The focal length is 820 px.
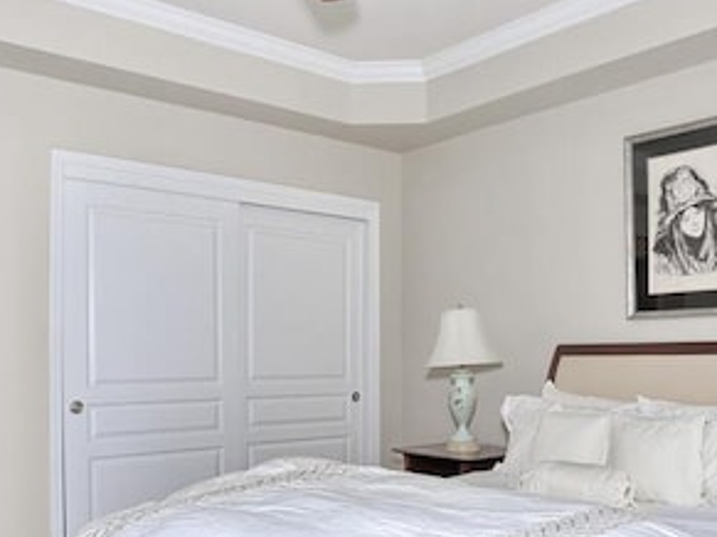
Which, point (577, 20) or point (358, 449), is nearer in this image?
point (577, 20)

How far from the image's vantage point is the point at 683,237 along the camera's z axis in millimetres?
3699

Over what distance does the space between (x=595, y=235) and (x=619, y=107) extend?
64cm

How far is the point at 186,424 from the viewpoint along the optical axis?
4.48 metres

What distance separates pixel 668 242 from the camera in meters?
3.76

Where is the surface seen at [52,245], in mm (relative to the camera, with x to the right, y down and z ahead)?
(-1440, -92, 4162)

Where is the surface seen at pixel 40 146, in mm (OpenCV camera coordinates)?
(-1483, -555, 4190)

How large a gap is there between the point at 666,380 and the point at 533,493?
117 centimetres

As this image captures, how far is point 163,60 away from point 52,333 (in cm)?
142

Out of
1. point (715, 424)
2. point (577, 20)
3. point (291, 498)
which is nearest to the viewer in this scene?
point (291, 498)

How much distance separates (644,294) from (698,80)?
101 cm

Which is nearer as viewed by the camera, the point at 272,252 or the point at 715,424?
the point at 715,424

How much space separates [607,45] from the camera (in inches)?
147

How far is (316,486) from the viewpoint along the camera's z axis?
8.82ft

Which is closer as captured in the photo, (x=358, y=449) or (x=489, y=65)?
(x=489, y=65)

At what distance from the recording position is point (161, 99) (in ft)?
14.8

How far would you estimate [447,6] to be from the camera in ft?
13.0

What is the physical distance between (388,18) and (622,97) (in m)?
1.21

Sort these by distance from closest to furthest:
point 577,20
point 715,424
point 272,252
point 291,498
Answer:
point 291,498 → point 715,424 → point 577,20 → point 272,252

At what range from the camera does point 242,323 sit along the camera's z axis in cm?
474

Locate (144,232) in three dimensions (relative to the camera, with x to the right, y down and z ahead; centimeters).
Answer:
(-108, -16, 442)

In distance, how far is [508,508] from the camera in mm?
2262

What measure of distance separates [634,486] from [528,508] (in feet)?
2.86
